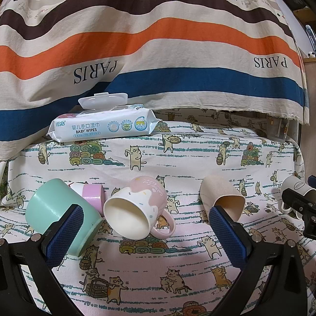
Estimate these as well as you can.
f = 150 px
**Looking at this photo, what's the depth of the mint green cup at pixel (48, 211) in m?**
Depth: 0.138 m.

**What's the range from the camera to the cat-print cloth at pixel (145, 275) in m?**
About 0.152 m from the camera.

**Tell me which of the spot at (249, 131) and the small pink-lidded cup at pixel (92, 194) sits nearer to the lens.**
The small pink-lidded cup at pixel (92, 194) is the nearer one.

**Determine whether the spot at (174, 271) is positioned farther from the camera than the spot at (197, 236). (yes/no)**
no

**the depth at the handle at pixel (171, 225) in m?**
I'd say 0.253 m.

**depth of the beige cup at pixel (221, 196)
I need it in m.**
I'd estimate 0.233 m.

**From where this photo was taken, how far away is the spot at (192, 214) in m?**
Depth: 0.292 m.

